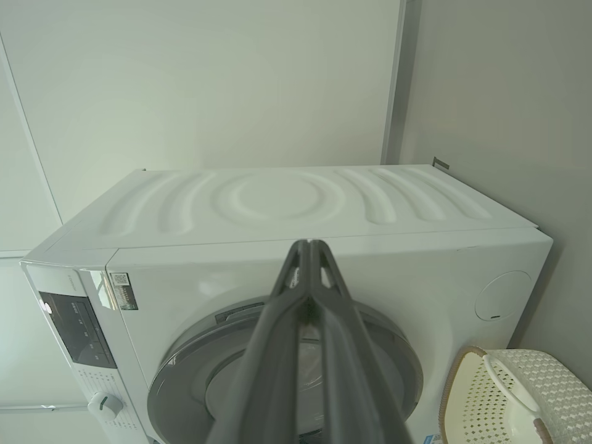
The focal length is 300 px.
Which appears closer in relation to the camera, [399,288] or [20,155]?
[399,288]

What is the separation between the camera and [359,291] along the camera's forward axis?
18.55 inches

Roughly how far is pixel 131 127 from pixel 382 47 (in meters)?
0.795

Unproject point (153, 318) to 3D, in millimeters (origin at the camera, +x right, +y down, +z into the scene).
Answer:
(-219, 148, 453)

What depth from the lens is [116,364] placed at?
0.478 metres

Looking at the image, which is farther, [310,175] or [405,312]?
[310,175]

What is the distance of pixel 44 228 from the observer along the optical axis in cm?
96.7

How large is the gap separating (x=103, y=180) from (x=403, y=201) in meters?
0.890

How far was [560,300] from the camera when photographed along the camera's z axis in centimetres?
48.8

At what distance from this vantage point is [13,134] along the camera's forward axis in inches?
34.00

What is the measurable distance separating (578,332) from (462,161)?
0.468m

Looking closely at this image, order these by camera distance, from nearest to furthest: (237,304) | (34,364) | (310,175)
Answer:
(237,304) → (310,175) → (34,364)

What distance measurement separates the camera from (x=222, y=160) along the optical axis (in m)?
0.993

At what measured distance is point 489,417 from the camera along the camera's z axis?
57.4cm

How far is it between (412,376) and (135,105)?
3.238 feet

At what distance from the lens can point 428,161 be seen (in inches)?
36.77

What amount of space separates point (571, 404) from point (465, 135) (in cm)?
60.9

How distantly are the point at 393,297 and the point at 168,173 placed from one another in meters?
0.621

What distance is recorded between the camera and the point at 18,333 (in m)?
1.056

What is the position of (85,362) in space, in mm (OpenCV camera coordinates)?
(-344, 229, 470)

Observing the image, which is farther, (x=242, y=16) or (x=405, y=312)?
(x=242, y=16)

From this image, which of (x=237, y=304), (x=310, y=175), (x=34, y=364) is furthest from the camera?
(x=34, y=364)

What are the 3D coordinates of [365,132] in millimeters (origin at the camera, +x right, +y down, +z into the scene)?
(236, -299, 1035)
